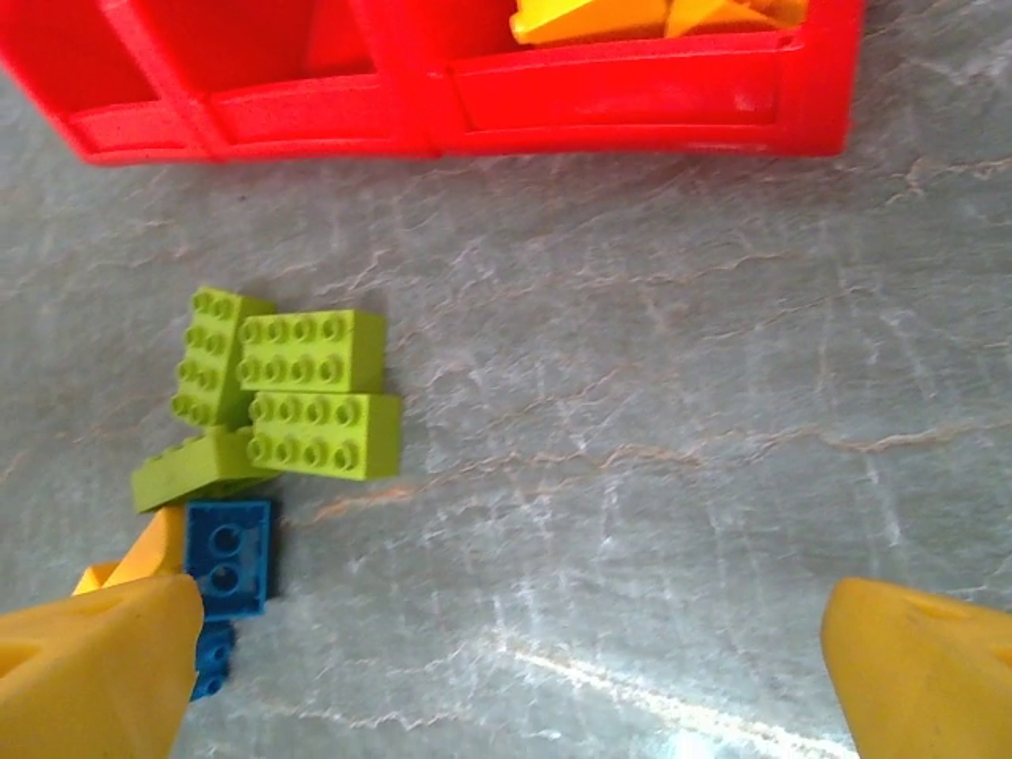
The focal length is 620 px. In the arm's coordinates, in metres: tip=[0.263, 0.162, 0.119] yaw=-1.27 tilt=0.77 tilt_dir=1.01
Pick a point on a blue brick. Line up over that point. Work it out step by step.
Blue brick: at (226, 549)
Spot straight below the gripper: (702, 525)
Offset right in the picture ≈ -0.190 m
Offset up in the picture ≈ -0.021 m
Picture right, in the arm's axes = (cos(yaw), sin(yaw)) = (cos(-1.27), sin(-1.27)) = (0.296, -0.955)
Picture up, in the arm's axes = (-sin(yaw), cos(yaw)) = (0.955, 0.296)
Move = offset right × picture right + offset up × picture up = -0.190 × (0.296, -0.955) + (-0.021) × (0.955, 0.296) = (-0.076, 0.175) m
New position = tip + move = (0.263, 0.162) + (-0.076, 0.175) = (0.187, 0.337) m
Length of the move = √((-0.076)² + 0.175²) = 0.191 m
Lined up to begin with (within 0.02 m)? 0.191 ≥ 0.02, so no
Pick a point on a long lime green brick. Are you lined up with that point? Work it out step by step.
Long lime green brick: at (310, 434)
Spot straight below the gripper: (702, 525)
Offset right in the picture ≈ -0.143 m
Offset up in the picture ≈ 0.028 m
Picture right, in the arm's axes = (cos(yaw), sin(yaw)) = (cos(-1.27), sin(-1.27)) = (0.296, -0.955)
Picture up, in the arm's axes = (-sin(yaw), cos(yaw)) = (0.955, 0.296)
Move = offset right × picture right + offset up × picture up = -0.143 × (0.296, -0.955) + 0.028 × (0.955, 0.296) = (-0.016, 0.145) m
New position = tip + move = (0.263, 0.162) + (-0.016, 0.145) = (0.247, 0.307) m
Length of the move = √((-0.016)² + 0.145²) = 0.146 m
Lined up (within 0.02 m)? 0.146 ≥ 0.02, so no
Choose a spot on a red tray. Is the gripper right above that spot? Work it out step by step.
Red tray: at (114, 71)
Spot straight below the gripper: (702, 525)
Offset right in the picture ≈ -0.287 m
Offset up in the picture ≈ 0.218 m
Picture right, in the arm's axes = (cos(yaw), sin(yaw)) = (cos(-1.27), sin(-1.27)) = (0.296, -0.955)
Picture up, in the arm's axes = (-sin(yaw), cos(yaw)) = (0.955, 0.296)
Move = offset right × picture right + offset up × picture up = -0.287 × (0.296, -0.955) + 0.218 × (0.955, 0.296) = (0.123, 0.339) m
New position = tip + move = (0.263, 0.162) + (0.123, 0.339) = (0.386, 0.501) m
Length of the move = √(0.123² + 0.339²) = 0.361 m
Lined up (within 0.02 m)? 0.361 ≥ 0.02, so no
